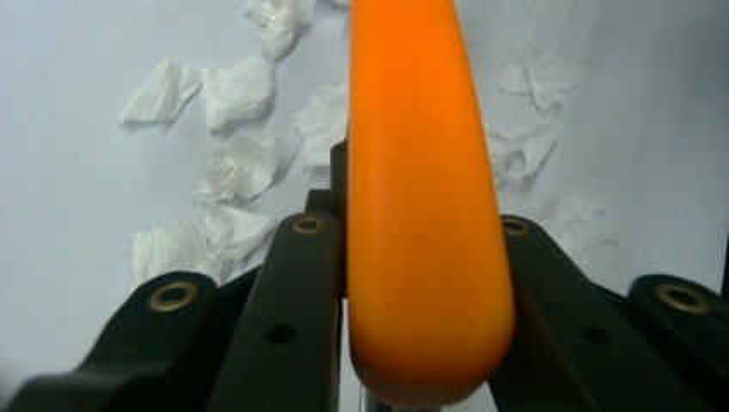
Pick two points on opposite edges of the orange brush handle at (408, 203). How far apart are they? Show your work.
Actual size ≈ 2.8 cm
Edges: (349, 203), (496, 203)
Size in the image = 496 - 349 = 147 px
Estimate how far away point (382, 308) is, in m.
0.063
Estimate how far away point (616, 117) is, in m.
0.216
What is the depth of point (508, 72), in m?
0.228
